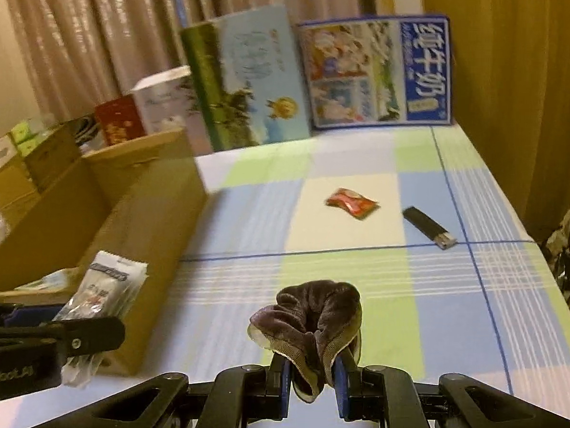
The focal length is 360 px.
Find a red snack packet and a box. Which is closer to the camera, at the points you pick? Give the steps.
Red snack packet: at (348, 199), depth: about 47.6 cm
Box: at (130, 195), depth: about 33.9 cm
Compare the depths: 33.9 < 47.6
Closer: box
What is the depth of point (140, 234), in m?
0.360
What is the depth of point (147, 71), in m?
1.406
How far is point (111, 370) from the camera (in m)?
0.319
